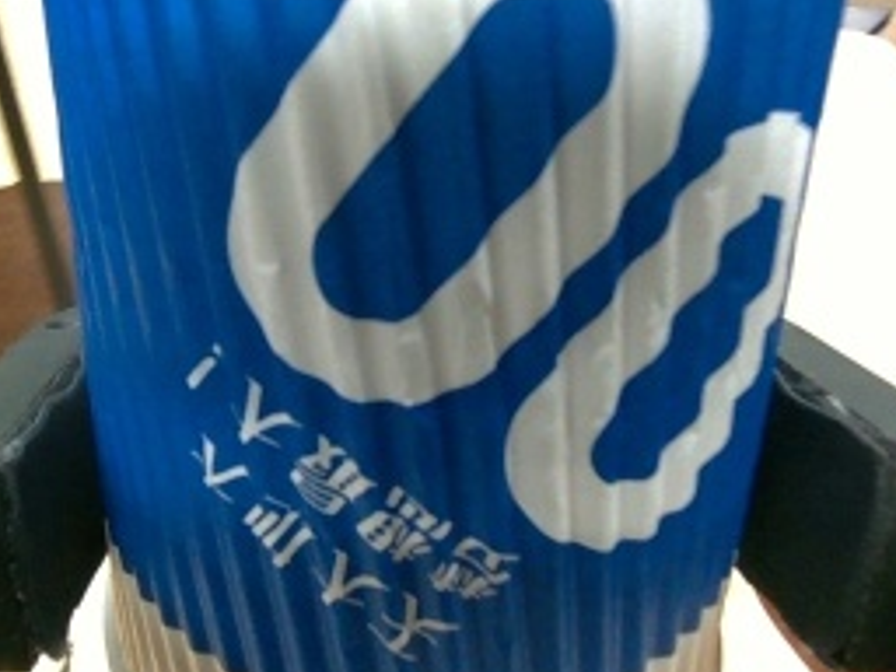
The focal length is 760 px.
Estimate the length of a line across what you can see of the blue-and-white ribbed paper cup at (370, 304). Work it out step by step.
Real size ≈ 5.4 cm
Edges: (82, 304), (778, 304)
Size in the image = 778 - 82 = 696 px
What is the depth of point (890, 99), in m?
0.371
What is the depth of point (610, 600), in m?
0.060
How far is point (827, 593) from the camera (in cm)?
7.1
